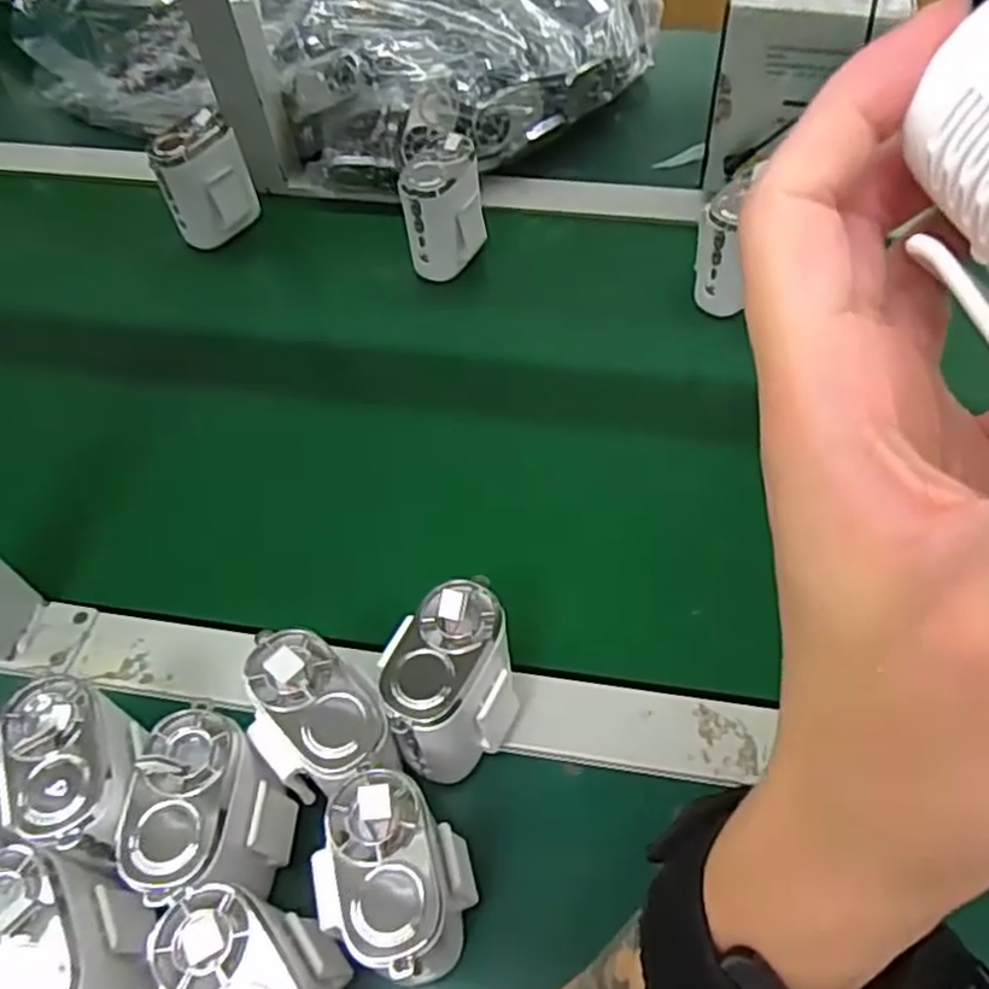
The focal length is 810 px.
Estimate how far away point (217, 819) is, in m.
0.316
